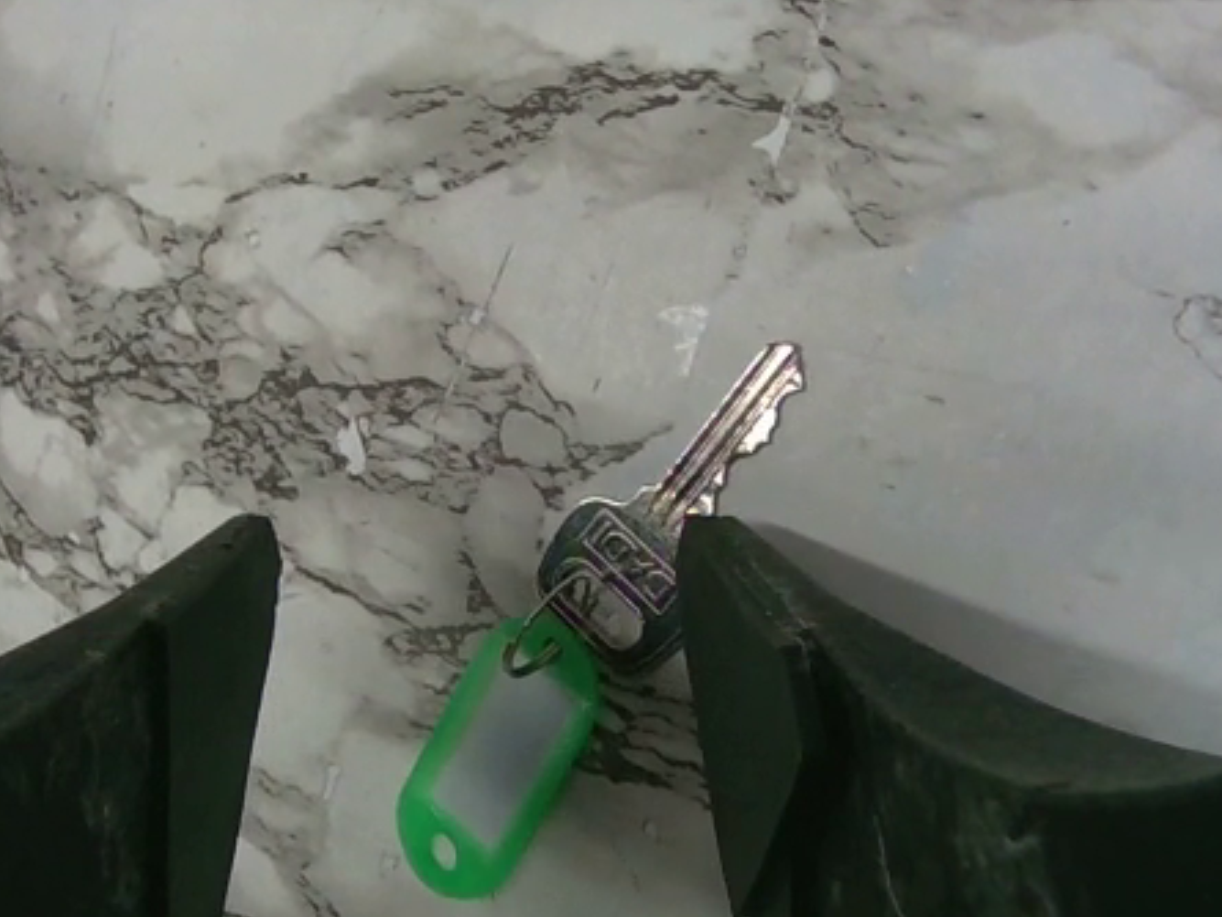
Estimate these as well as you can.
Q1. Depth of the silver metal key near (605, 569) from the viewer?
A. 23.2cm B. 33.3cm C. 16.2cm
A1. C

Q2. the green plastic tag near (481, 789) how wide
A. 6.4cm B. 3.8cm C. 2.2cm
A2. C

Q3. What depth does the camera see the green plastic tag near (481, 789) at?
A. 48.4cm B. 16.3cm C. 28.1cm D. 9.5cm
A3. B

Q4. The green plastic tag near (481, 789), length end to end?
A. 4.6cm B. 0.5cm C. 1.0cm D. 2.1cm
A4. A

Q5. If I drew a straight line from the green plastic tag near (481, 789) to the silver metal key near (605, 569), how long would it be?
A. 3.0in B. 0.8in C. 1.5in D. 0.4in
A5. C

